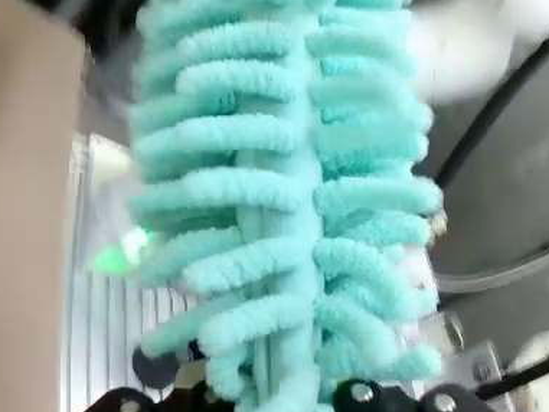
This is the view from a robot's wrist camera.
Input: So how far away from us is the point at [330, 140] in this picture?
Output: Close to 111 millimetres.
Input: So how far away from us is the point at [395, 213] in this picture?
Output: Close to 115 millimetres.
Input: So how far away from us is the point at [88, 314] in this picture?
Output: Close to 639 millimetres.
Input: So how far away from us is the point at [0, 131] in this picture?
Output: Close to 604 millimetres.
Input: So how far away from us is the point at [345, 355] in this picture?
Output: Close to 104 millimetres.
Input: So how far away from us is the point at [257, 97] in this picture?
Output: Close to 109 millimetres.
